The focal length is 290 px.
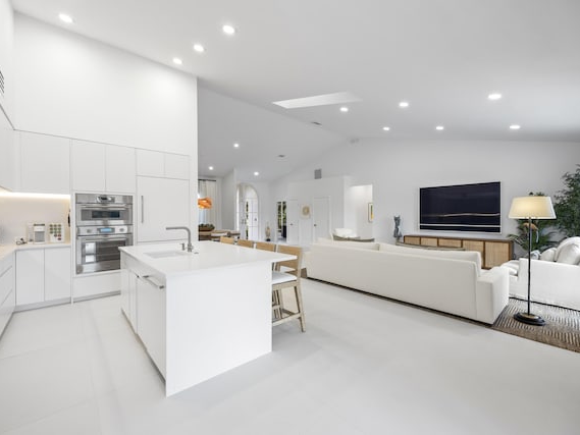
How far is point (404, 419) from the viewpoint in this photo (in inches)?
66.1

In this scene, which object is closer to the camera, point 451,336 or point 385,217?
point 451,336

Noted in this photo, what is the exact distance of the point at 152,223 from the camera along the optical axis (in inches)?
170

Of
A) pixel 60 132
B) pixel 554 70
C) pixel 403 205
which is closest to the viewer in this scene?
pixel 554 70

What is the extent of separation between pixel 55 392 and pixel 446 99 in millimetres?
5139

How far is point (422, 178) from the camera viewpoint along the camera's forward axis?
745 cm

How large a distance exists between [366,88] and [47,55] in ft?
13.5

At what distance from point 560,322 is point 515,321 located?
18.2 inches

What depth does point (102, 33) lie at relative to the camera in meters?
3.62

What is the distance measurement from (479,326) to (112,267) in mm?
4596

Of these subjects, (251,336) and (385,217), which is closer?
(251,336)

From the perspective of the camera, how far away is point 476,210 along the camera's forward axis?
652 cm

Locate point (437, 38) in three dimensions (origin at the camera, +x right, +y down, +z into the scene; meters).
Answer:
(1.32, -1.60, 2.56)

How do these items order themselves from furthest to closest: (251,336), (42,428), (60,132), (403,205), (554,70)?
(403,205) > (60,132) > (554,70) > (251,336) > (42,428)

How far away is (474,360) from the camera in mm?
2364

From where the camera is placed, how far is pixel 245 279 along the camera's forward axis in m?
2.27

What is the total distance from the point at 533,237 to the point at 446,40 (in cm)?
484

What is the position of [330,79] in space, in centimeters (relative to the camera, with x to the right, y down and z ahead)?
(56, -190, 398)

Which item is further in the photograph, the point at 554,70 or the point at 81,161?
the point at 81,161

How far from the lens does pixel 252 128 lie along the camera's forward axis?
757 centimetres

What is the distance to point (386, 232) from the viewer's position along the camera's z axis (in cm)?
809

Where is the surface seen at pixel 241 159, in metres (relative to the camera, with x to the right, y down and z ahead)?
(-1.62, -1.92, 9.48)

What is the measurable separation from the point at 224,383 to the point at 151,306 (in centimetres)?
78
